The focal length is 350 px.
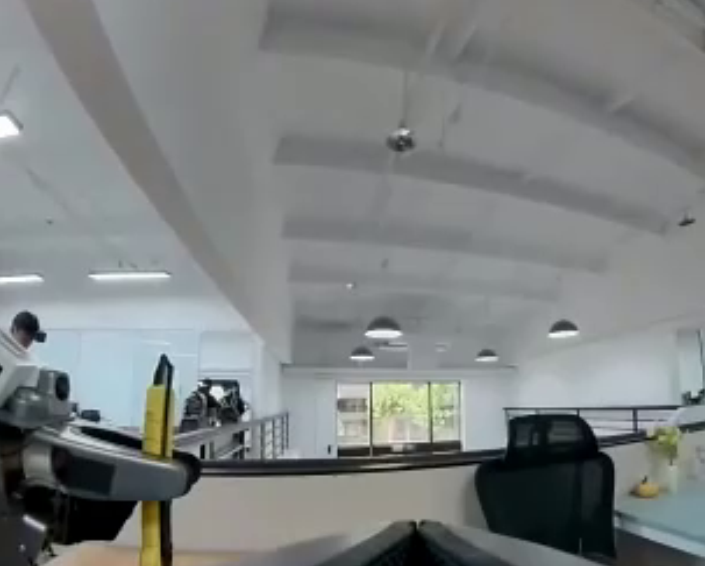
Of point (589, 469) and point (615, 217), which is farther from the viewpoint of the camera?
point (615, 217)

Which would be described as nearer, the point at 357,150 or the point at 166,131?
the point at 166,131

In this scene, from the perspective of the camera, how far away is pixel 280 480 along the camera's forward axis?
3.235 ft

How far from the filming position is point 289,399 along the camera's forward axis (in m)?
6.482

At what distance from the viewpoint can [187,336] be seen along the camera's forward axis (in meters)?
5.693

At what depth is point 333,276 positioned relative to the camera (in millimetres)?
6031

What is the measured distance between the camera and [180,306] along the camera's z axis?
5821mm

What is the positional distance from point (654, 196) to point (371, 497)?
5.168m

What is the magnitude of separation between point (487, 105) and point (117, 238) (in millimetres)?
5461

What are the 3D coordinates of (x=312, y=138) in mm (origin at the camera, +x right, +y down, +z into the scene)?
(-432, -1504, 3728)

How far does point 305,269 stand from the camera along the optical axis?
607.0 cm

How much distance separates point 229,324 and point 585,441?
18.517 ft

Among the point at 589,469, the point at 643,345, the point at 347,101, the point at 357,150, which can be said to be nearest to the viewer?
the point at 589,469

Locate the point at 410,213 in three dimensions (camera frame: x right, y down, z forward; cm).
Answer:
(78.7, -98.4, 492.2)

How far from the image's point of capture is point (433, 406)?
20.734 ft

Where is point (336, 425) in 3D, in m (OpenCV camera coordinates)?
(-0.368, 2.640, 6.304)

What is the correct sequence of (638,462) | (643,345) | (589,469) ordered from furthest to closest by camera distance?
1. (643,345)
2. (638,462)
3. (589,469)

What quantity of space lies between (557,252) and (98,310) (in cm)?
796.5

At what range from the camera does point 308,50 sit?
2443 millimetres

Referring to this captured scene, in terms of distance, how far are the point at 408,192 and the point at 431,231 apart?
111.1cm

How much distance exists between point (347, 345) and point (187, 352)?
9.454 feet

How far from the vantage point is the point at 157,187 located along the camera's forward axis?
65.54 inches

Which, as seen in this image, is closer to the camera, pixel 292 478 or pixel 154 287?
pixel 292 478
